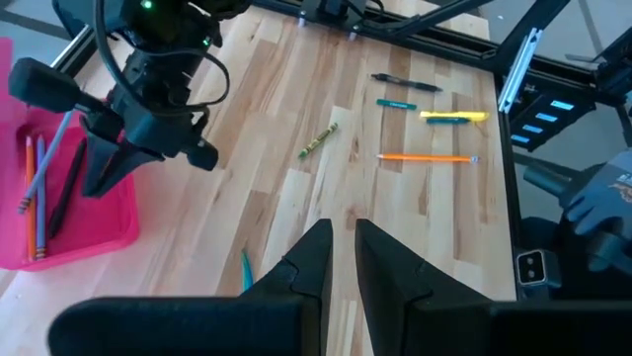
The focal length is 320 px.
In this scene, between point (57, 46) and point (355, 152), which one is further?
point (57, 46)

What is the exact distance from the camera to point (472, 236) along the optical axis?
1.593 ft

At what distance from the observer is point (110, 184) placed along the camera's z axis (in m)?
0.333

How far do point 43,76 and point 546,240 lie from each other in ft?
2.116

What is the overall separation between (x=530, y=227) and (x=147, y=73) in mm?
576

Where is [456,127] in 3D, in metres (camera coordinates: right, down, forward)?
(0.255, -0.099, 0.586)

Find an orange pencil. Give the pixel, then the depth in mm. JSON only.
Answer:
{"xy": [31, 229], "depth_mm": 380}

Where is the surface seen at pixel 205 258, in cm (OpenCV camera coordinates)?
(-14.3, 9.9, 40.8)

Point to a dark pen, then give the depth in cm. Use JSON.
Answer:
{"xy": [65, 193], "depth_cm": 40.6}

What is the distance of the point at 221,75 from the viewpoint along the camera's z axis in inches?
21.70

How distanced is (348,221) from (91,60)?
1.613 ft

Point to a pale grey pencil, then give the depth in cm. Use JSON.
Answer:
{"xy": [56, 140], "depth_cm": 42.7}

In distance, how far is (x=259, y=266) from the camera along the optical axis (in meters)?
0.414

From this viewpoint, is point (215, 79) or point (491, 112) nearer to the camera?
point (215, 79)

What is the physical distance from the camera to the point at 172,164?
46.0 cm

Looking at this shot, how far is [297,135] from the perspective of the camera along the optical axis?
51.8 cm

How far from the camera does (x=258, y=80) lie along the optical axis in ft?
1.835

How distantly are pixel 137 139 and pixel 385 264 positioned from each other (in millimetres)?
275

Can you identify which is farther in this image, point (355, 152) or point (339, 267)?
point (355, 152)

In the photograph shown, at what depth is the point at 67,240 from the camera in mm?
388
